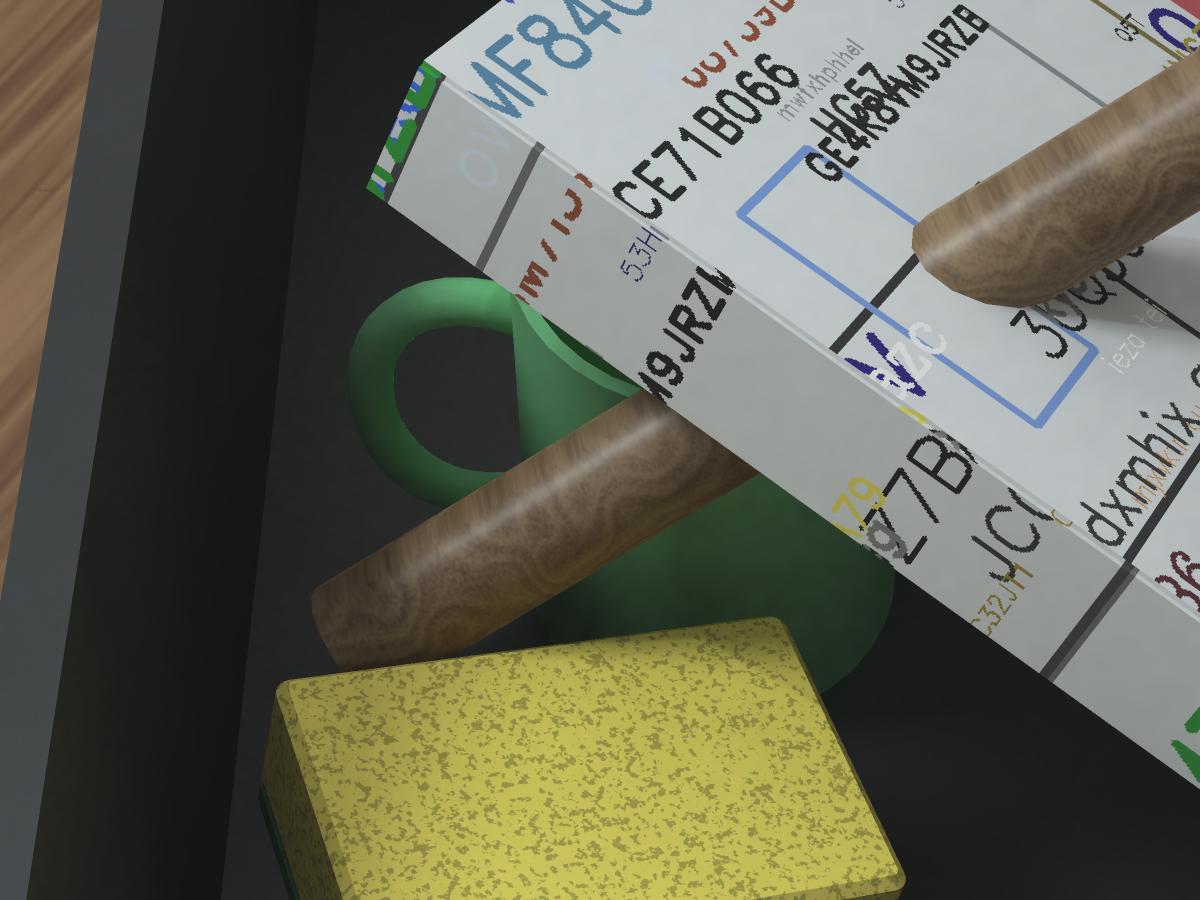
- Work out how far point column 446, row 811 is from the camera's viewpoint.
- 54.1 cm
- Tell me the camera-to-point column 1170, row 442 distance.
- 53.1 cm
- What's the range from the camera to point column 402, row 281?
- 74.1 cm
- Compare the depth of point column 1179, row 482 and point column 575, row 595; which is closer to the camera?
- point column 1179, row 482
